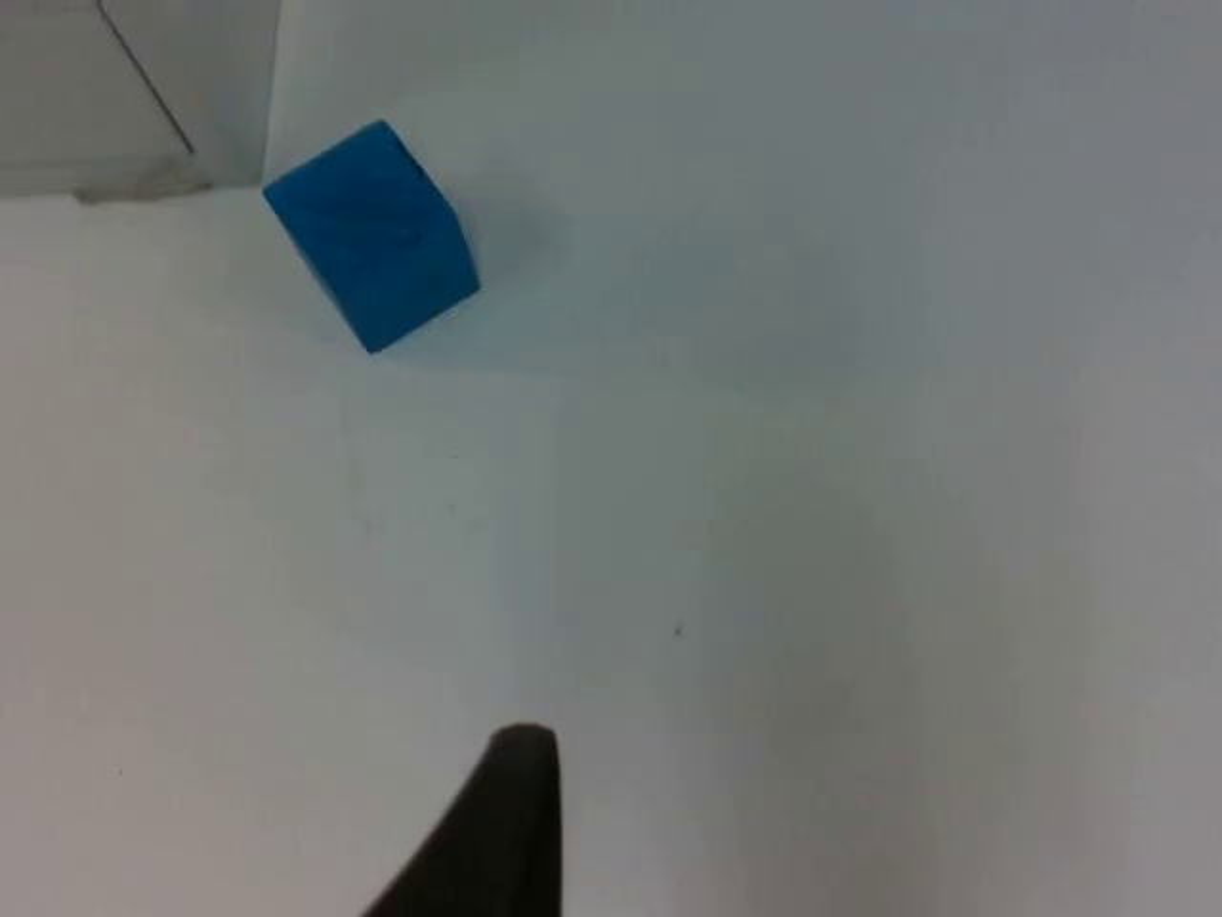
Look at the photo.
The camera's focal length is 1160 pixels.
How far is the blue block from where the picture was taken? No need to be exact. Spell it out. Thirty-nine centimetres
how wide would u say the blue block is
No need to be exact. Spell it out. Five centimetres
